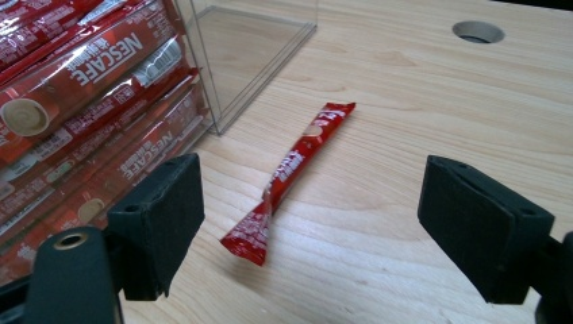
### Point to the single red coffee stick, then give the depth in cm.
(291, 170), 19 centimeters

### Which has the larger depth value, the surface at (372, 27) or the surface at (83, 235)?
The surface at (372, 27).

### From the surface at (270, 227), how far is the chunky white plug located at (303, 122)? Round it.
I don't see any chunky white plug in this image.

### Camera-to-surface at (530, 73) range? Round it.
Approx. 26 centimeters.

